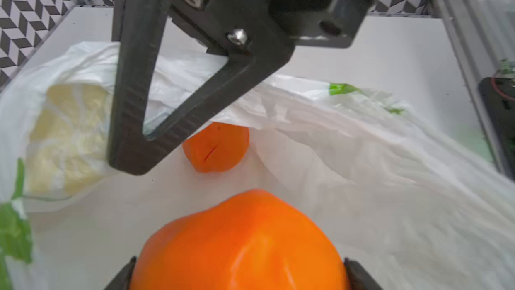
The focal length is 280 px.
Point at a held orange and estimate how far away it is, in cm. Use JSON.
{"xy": [241, 266], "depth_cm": 6.8}
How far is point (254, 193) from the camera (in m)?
0.087
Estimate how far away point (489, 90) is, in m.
0.346
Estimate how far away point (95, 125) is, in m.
0.099
